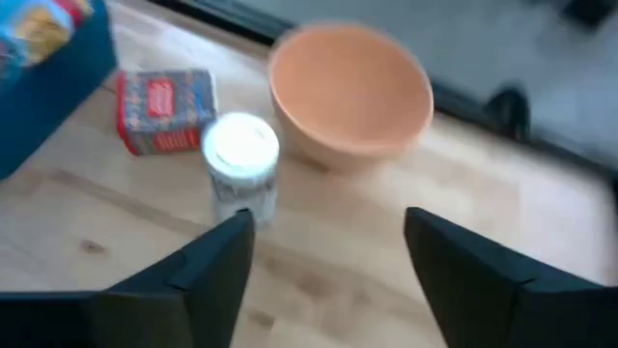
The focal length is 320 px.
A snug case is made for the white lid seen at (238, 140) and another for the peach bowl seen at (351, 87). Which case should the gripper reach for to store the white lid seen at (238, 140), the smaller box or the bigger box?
The smaller box.

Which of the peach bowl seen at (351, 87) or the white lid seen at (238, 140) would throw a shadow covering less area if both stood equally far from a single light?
The white lid.

